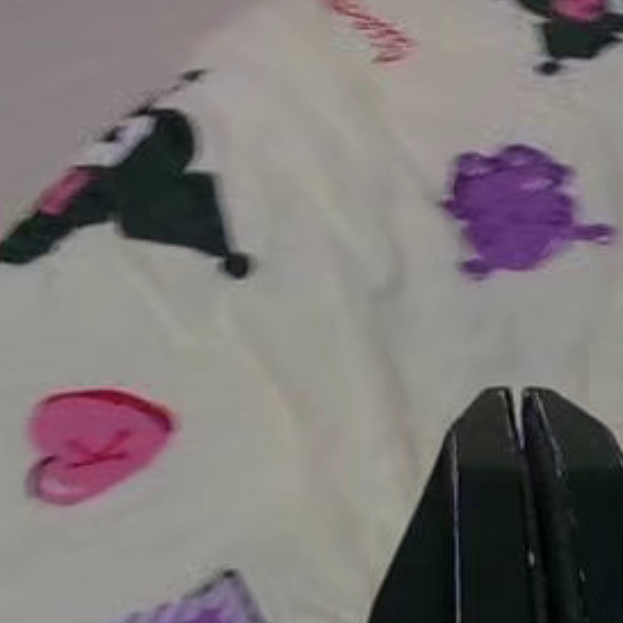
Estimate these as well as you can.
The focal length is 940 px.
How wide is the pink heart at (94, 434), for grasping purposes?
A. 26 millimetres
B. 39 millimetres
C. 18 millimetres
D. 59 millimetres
D.
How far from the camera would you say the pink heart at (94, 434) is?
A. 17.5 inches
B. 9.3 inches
A.
